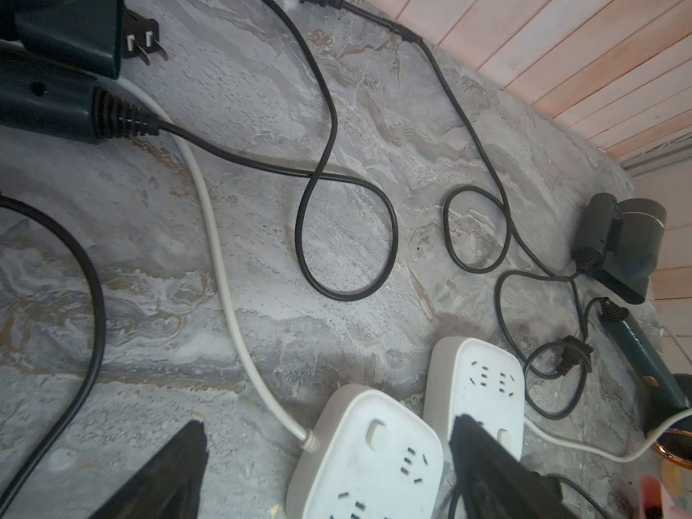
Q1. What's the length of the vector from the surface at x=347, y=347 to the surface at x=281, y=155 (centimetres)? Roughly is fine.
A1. 15 centimeters

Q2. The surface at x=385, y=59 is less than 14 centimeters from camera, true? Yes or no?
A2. No

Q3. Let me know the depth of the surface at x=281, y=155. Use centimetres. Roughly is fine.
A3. 22 centimeters

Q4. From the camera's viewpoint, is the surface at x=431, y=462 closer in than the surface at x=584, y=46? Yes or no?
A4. Yes

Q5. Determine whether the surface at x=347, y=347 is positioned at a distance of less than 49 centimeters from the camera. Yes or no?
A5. Yes

